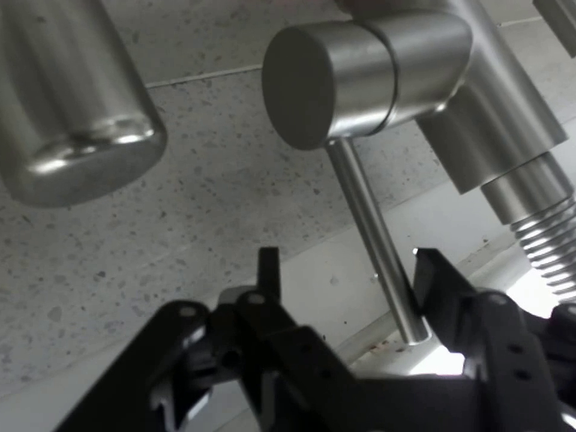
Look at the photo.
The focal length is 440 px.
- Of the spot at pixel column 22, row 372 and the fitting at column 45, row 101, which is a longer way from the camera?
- That would be the spot at pixel column 22, row 372.
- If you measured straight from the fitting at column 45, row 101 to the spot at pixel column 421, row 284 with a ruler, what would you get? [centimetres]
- Close to 12.7 centimetres.
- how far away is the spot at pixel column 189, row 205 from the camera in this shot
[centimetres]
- It's roughly 19.3 centimetres from the lens.
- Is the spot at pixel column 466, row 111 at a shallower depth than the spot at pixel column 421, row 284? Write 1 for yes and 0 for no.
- 0
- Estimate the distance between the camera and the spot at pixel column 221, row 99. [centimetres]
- About 22.0 centimetres from the camera.
